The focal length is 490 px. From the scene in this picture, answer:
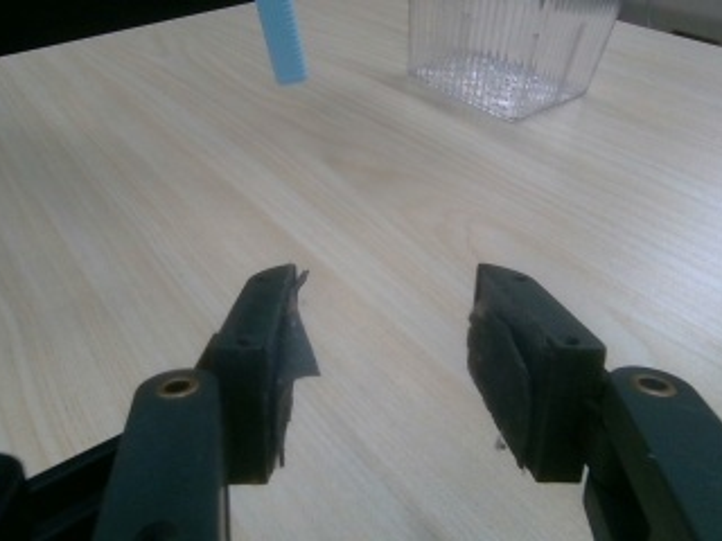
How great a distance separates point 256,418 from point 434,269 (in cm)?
14.1

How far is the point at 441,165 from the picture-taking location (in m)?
0.262

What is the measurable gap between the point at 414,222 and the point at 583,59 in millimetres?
170

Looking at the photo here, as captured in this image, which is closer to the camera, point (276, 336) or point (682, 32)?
point (276, 336)

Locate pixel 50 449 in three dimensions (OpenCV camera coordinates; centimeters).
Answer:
(-9.3, 5.4, 14.2)

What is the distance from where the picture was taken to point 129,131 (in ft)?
0.914

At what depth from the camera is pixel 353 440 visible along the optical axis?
0.488ft

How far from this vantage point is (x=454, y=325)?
183 millimetres

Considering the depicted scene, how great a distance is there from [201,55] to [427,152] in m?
0.203

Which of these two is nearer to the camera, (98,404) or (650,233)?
(98,404)

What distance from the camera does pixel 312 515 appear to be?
13.3 cm

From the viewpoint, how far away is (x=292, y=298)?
97mm

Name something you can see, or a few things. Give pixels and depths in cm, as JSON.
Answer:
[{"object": "container", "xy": [508, 50], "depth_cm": 27.7}]

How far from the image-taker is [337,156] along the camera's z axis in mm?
265

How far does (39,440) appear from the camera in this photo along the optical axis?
0.145 metres

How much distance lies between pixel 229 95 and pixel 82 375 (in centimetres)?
21.4

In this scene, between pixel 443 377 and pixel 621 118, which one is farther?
pixel 621 118

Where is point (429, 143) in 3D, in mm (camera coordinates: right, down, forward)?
(39, -72, 278)
